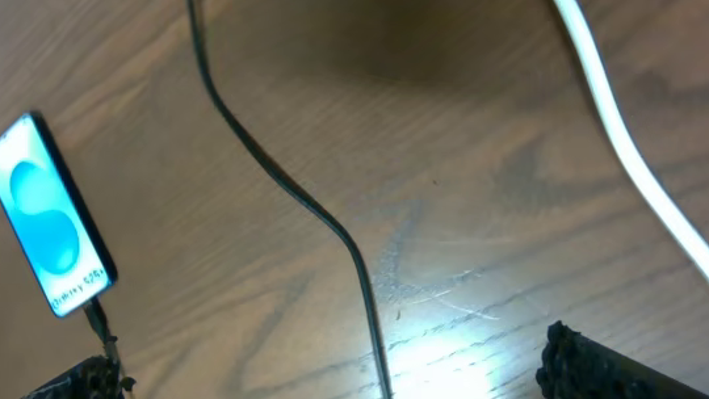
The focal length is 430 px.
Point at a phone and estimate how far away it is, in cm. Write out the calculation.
Pixel: (61, 240)
Opposite edges: (6, 130), (88, 299)
Apparent span = √((88 - 6)² + (299 - 130)²) = 188 px
True span ≈ 15.7 cm
Distance from the camera = focal length × true span / apparent span = 430 × 15.7 / 188 = 35.9 cm
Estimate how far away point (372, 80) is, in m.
0.258
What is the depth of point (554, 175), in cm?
23.0
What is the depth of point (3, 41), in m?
0.355
